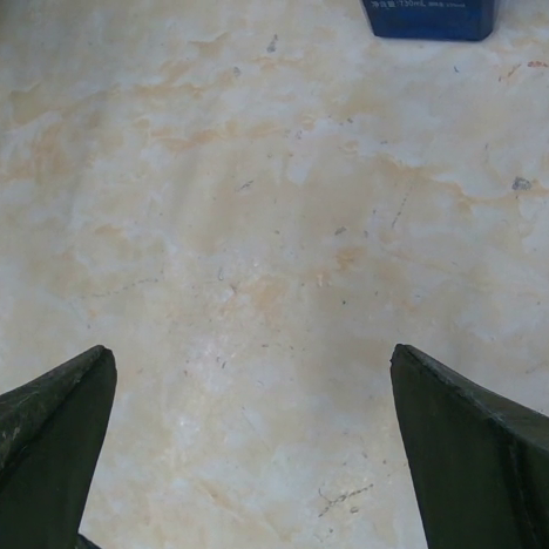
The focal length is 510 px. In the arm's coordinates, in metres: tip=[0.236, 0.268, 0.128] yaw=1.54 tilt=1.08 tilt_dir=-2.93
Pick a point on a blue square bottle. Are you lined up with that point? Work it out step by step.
Blue square bottle: pixel (406, 26)
Where the gripper would land if it went straight down: (348, 361)
Error right in the image ≈ 0.038 m
Error up in the image ≈ 0.160 m
Image right, in the arm's axes = (cos(yaw), sin(yaw)) = (cos(1.54), sin(1.54)) = (0.031, 1.000)
Image up, in the arm's axes = (-sin(yaw), cos(yaw)) = (-1.000, 0.031)
Move = error right × image right + error up × image up = 0.038 × (0.031, 1.000) + 0.160 × (-1.000, 0.031) = (-0.159, 0.043) m
New position = tip + move = (0.236, 0.268) + (-0.159, 0.043) = (0.077, 0.311) m
Distance to move = √((-0.159)² + 0.043²) = 0.165 m
Lined up (within 0.02 m)? 0.165 ≥ 0.02, so no
